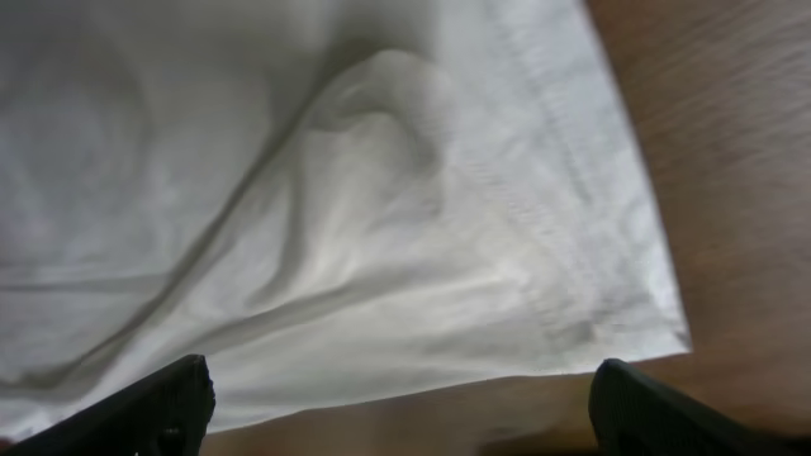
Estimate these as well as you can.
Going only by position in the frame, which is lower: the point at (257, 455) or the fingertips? The point at (257, 455)
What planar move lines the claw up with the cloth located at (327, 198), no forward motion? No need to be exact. Left 3 cm, up 1 cm
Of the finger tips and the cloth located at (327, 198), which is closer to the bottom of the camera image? The finger tips
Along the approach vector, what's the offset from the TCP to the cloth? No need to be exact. 8 cm
